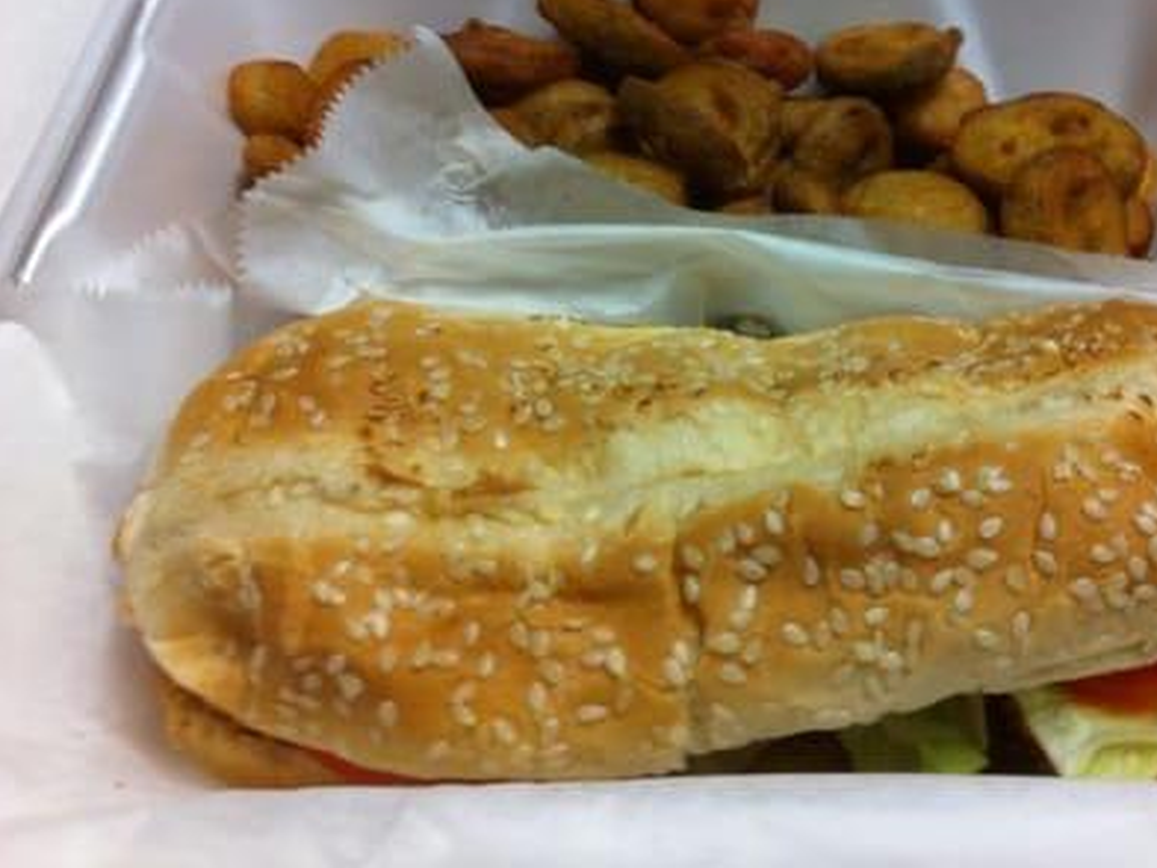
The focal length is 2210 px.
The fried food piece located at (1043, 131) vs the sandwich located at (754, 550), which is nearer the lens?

The sandwich.

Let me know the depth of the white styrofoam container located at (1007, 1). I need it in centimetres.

44.6 cm.

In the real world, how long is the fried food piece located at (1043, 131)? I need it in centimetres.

3.5 cm.

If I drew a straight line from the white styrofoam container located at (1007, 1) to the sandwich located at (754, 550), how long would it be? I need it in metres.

0.157 m.

